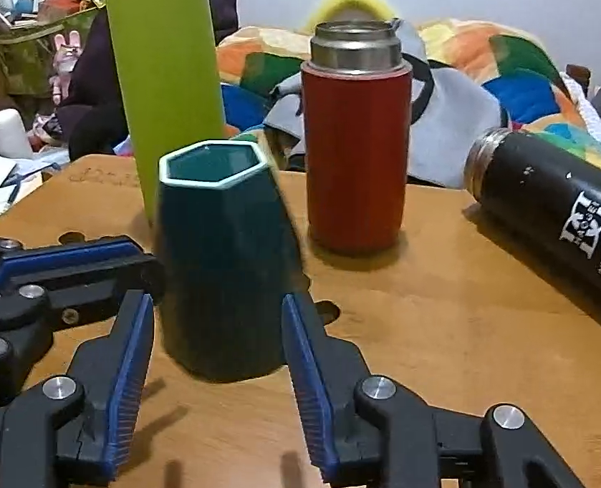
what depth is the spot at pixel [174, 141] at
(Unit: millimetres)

252

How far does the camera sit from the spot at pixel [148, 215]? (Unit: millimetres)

291

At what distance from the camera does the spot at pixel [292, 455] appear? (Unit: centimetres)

16.2

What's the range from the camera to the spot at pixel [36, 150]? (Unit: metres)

0.972

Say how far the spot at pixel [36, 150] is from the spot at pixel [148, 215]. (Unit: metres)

0.912

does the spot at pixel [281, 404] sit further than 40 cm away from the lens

no

